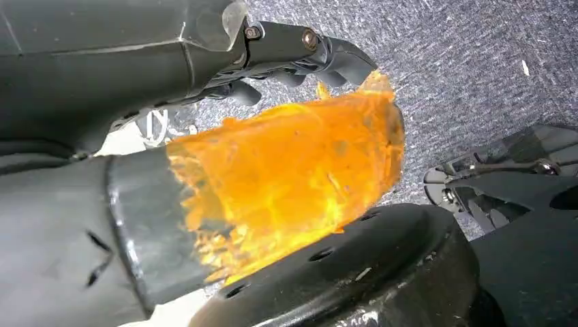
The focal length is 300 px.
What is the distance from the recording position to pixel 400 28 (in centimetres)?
59.9

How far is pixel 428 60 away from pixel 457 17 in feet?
0.274

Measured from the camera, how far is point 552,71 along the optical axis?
0.462 m

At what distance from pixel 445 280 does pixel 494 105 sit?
56.6 centimetres

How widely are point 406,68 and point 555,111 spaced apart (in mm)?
253

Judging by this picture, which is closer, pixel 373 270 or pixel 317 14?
pixel 373 270

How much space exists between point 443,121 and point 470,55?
0.124 m

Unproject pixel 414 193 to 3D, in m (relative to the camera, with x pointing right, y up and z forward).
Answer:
(0.267, -0.060, 0.623)

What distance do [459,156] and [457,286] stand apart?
562mm

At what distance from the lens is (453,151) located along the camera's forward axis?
1.859 ft

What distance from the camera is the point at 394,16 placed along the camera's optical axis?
60.3 centimetres

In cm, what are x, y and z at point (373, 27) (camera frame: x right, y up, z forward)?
(18.3, 29.6, 63.3)

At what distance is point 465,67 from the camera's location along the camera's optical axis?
536 mm

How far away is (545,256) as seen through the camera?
11.9 cm

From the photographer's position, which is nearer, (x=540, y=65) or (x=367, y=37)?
(x=540, y=65)

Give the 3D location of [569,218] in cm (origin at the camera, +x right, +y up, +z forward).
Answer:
(13.8, -2.6, 14.4)

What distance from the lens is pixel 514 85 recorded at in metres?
0.494

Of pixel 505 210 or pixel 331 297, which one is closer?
pixel 331 297

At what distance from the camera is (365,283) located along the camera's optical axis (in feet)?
0.222

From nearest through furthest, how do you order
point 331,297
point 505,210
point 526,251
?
1. point 331,297
2. point 526,251
3. point 505,210

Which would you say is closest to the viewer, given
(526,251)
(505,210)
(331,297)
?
(331,297)

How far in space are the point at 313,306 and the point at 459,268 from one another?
4.0cm

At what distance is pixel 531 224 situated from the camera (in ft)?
0.505
